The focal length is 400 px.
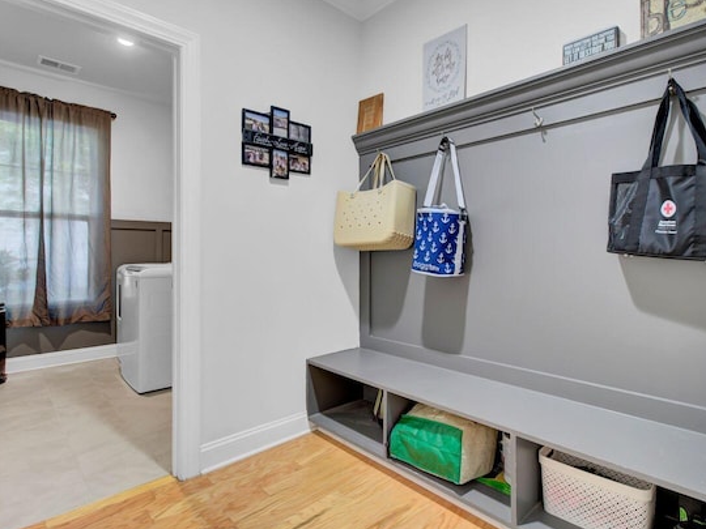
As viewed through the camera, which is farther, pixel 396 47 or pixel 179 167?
pixel 396 47

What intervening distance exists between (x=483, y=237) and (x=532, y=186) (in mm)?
325

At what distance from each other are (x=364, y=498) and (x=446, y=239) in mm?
1208

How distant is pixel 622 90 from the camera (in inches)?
59.3

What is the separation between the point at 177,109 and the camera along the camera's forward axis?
1.84 m

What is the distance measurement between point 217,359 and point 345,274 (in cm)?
93

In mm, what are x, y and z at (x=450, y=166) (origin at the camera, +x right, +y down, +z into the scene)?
(515, -518, 2094)

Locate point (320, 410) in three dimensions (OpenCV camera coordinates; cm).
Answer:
(-19, 88, 237)

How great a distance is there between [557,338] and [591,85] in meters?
1.04

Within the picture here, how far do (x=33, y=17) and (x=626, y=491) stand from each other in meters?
4.19

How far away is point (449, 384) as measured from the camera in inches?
73.1

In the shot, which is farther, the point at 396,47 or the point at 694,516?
the point at 396,47

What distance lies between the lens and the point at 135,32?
1.72 metres

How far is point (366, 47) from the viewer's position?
2.56 meters

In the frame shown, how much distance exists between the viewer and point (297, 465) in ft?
6.46

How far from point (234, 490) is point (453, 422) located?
1.02 meters

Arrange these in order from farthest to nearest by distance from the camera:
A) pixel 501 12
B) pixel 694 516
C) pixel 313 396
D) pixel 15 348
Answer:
pixel 15 348 → pixel 313 396 → pixel 501 12 → pixel 694 516

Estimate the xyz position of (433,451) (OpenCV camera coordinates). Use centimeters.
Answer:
(34, 79, 166)

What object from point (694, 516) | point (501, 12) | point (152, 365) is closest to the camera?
point (694, 516)

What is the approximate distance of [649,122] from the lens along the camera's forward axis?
57.5 inches

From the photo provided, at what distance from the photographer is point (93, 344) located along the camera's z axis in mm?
3896

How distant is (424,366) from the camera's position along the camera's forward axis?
215 centimetres
